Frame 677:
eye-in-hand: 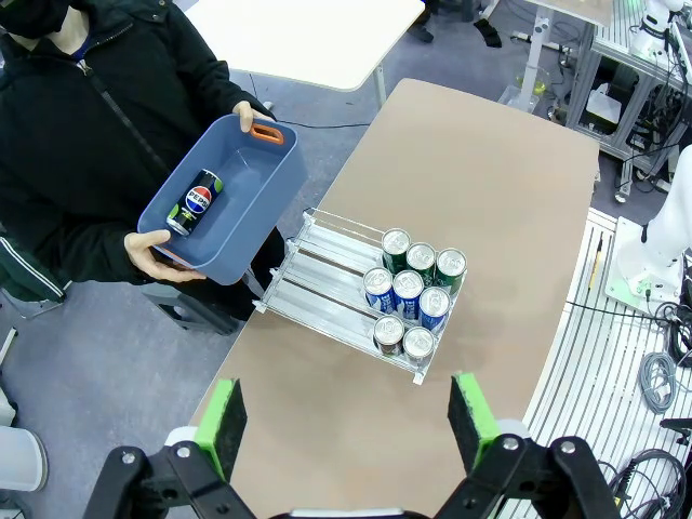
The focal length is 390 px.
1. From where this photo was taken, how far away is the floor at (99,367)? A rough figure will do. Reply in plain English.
It's roughly 179 centimetres from the lens.
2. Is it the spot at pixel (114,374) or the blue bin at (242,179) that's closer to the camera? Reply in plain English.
It's the blue bin at (242,179).
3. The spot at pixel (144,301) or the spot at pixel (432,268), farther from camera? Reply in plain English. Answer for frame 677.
The spot at pixel (144,301), by depth.
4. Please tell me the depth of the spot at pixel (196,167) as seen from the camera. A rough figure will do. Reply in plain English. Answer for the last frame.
Maybe 66 centimetres.
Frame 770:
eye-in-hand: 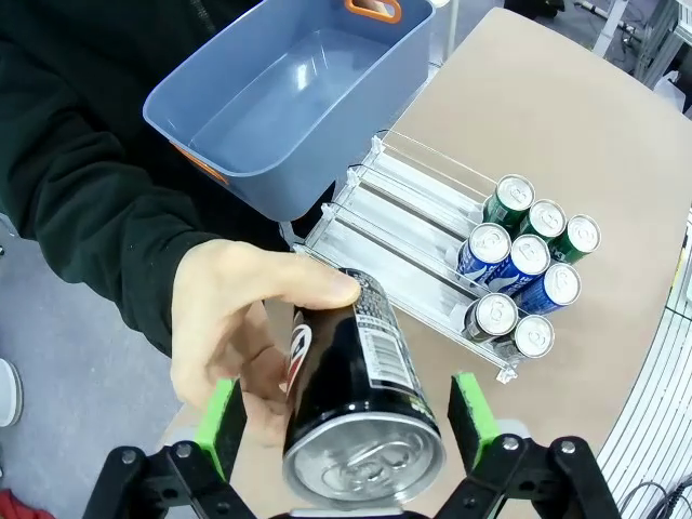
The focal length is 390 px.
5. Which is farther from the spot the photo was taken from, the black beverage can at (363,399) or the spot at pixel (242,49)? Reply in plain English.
The spot at pixel (242,49) is more distant.
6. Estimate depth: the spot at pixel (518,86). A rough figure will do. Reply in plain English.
Maybe 68 centimetres.
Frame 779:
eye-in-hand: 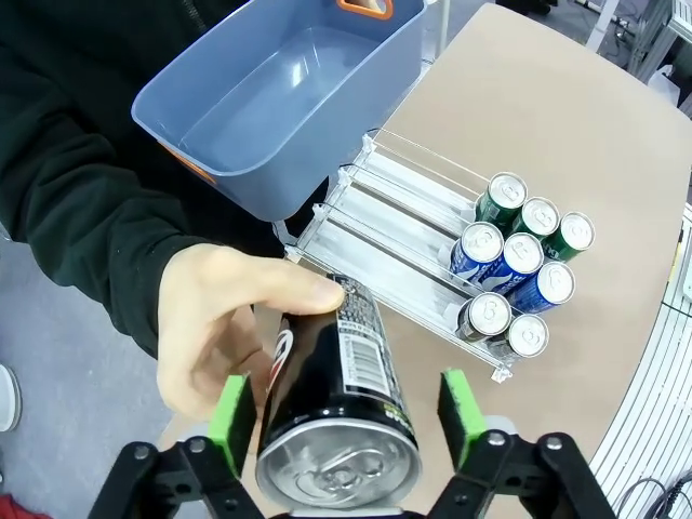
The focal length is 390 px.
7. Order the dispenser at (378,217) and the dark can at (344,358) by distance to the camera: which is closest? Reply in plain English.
The dark can, I think.
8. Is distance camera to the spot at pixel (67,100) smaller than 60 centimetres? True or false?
True.
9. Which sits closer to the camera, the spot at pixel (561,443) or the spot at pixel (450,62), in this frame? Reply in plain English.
The spot at pixel (561,443), I think.
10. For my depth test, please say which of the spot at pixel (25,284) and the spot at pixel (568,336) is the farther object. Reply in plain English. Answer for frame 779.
I think the spot at pixel (25,284).
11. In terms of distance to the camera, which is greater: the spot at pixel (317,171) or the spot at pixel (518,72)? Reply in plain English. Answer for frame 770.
Farther: the spot at pixel (518,72)
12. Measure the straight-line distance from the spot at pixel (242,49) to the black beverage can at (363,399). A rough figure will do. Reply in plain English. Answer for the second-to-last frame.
Around 42 centimetres.
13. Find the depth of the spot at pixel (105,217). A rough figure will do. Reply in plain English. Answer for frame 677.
The depth is 63 centimetres.
